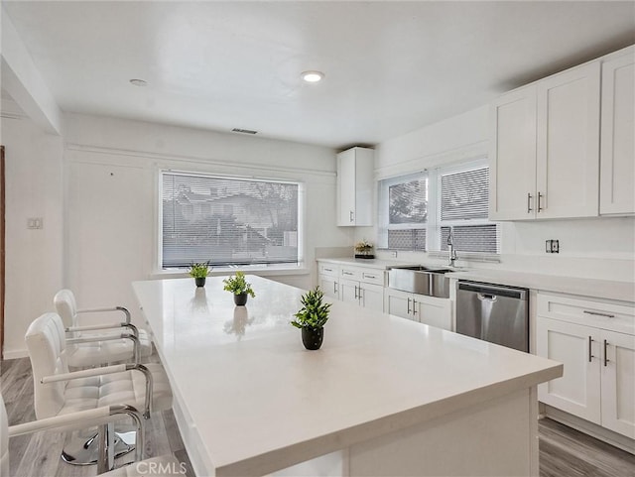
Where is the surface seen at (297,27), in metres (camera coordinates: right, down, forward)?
(-0.12, -1.27, 2.26)

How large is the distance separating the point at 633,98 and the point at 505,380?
7.52ft

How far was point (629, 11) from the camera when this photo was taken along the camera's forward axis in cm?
208

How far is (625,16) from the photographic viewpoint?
6.99 feet

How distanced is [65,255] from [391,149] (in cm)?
388

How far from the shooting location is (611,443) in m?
2.21

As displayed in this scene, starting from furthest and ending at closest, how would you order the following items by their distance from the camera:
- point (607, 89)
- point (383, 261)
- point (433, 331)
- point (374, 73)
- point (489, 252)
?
point (383, 261)
point (489, 252)
point (374, 73)
point (607, 89)
point (433, 331)

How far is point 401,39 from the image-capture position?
2.38m

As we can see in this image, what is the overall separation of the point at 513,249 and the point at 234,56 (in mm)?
2774

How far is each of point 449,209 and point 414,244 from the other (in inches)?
26.4

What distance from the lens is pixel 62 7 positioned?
208 cm

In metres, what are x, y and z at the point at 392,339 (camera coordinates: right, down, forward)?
(0.25, 0.34, 1.27)

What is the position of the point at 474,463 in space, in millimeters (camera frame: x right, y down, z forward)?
(374, 535, 895)

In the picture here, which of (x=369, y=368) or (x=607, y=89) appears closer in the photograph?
(x=369, y=368)

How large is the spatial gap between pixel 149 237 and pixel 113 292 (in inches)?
27.0

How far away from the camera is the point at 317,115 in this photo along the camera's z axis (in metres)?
3.91

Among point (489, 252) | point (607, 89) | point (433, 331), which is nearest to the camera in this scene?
point (433, 331)

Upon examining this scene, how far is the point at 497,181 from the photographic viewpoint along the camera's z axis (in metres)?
3.06

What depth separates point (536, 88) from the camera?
2.77 meters

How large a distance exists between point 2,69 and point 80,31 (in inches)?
19.7

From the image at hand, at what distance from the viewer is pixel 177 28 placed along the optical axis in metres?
2.27

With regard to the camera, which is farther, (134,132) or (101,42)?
(134,132)

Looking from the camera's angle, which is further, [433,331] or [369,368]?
[433,331]
